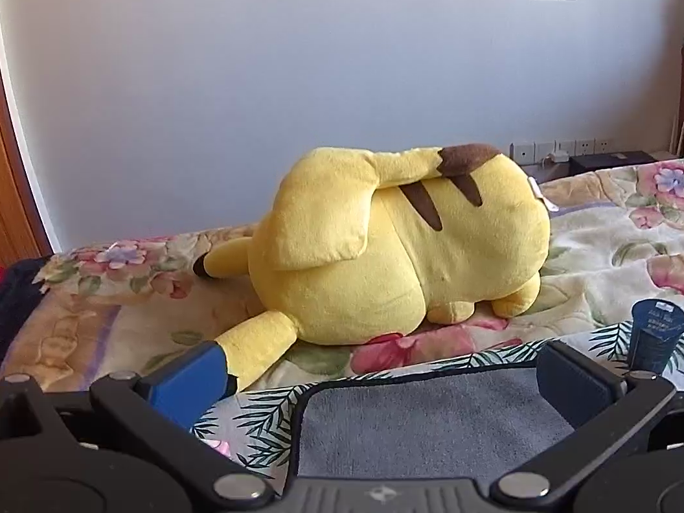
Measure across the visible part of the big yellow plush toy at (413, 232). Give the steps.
Actual span ≈ 38.0 cm
Edges: (250, 277), (542, 198)
Apparent span = √((542 − 250)² + (277 − 198)²) = 302 px
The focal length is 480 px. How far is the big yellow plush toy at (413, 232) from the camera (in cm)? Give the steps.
Depth = focal length × actual span / apparent span = 480 × 38.0 / 302 = 60.4 cm
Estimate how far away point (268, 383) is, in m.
0.53
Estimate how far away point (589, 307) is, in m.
0.60
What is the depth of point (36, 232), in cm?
144.4
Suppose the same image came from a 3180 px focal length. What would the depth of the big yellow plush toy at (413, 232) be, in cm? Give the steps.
Depth = focal length × actual span / apparent span = 3180 × 38.0 / 302 = 400.1 cm
